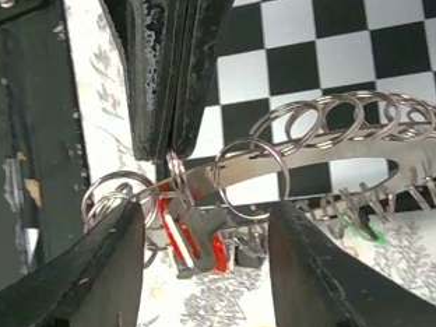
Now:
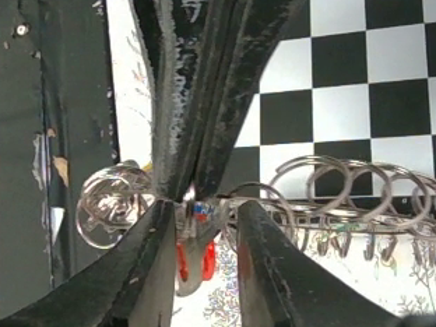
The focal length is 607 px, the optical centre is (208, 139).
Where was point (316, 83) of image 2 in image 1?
[272, 91]
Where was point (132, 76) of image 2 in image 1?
[97, 96]
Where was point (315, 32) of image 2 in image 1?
[268, 44]
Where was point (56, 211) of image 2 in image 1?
[30, 232]
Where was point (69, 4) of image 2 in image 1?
[31, 31]
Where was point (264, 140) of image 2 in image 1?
[228, 148]
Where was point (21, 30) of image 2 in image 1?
out of view
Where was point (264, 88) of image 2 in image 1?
[224, 100]
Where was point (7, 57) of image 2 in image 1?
out of view
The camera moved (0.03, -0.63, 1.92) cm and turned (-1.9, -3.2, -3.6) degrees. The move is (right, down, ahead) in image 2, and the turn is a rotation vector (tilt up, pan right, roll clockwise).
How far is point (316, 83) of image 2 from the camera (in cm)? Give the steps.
Same point in image 1: (272, 91)
Lens distortion: small
Corrected for the turn = (272, 91) rotated by (1.9, 3.2, 3.6) degrees = (310, 75)
Parallax in y = 75 − 83 = -8 px, too small to triangulate
Depth by eye ≈ 39.2 cm
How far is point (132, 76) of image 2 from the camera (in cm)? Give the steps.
Same point in image 1: (97, 96)
Lens distortion: small
Corrected for the turn = (97, 96) rotated by (1.9, 3.2, 3.6) degrees = (135, 70)
Parallax in y = 70 − 76 = -6 px, too small to triangulate
Depth by eye ≈ 46.8 cm
